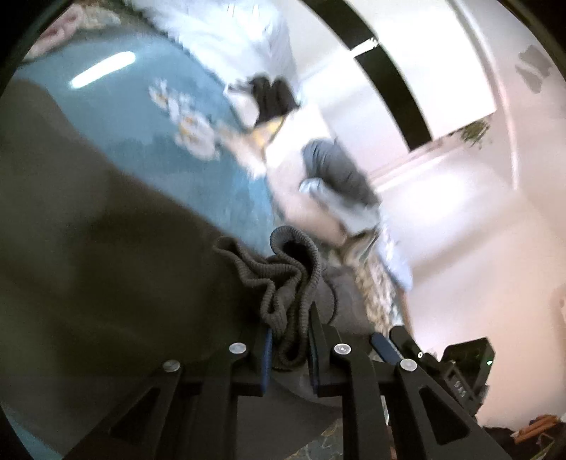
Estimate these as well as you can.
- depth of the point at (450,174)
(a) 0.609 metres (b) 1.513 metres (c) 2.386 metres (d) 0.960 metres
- c
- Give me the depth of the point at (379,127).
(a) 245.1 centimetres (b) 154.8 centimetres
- b
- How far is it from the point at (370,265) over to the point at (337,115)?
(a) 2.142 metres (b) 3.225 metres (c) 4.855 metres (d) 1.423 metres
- d
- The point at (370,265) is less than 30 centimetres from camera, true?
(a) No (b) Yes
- a
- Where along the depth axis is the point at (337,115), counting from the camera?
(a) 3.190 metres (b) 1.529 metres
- b
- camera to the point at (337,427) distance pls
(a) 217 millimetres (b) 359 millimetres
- a
